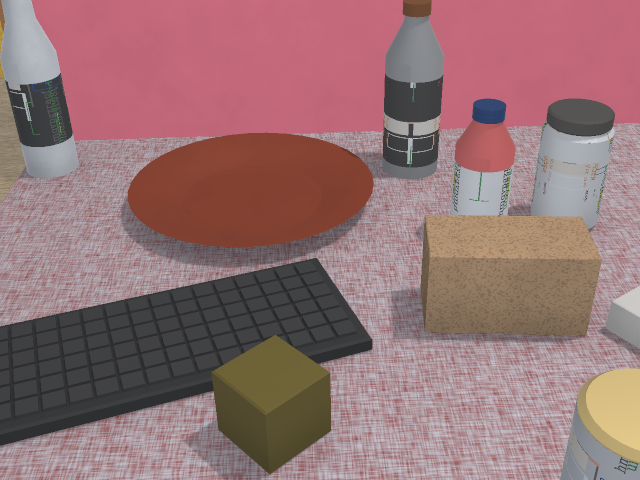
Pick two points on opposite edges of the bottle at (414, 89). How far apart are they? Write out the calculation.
Actual size ≈ 6.2 cm
Edge pixels: (384, 88), (441, 90)
Size in pixels = √((441 − 384)² + (90 − 88)²) = 57 px
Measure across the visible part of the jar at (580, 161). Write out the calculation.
Actual size ≈ 6.6 cm
Edge pixels: (538, 154), (607, 167)
Size in pixels = √((607 − 538)² + (167 − 154)²) = 70 px
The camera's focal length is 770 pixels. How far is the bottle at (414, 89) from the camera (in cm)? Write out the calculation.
Depth = focal length × actual size ÷ size in pixels = 770 × 6.2 ÷ 57 = 83.8 cm
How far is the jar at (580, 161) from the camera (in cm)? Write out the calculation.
Depth = focal length × actual size ÷ size in pixels = 770 × 6.6 ÷ 70 = 72.6 cm
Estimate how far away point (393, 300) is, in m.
0.688
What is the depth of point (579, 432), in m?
0.418
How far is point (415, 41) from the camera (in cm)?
81.3
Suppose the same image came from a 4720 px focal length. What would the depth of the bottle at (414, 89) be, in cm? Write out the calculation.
Depth = focal length × actual size ÷ size in pixels = 4720 × 6.2 ÷ 57 = 513.4 cm
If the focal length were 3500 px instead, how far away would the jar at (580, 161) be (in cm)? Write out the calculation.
Depth = focal length × actual size ÷ size in pixels = 3500 × 6.6 ÷ 70 = 330.0 cm
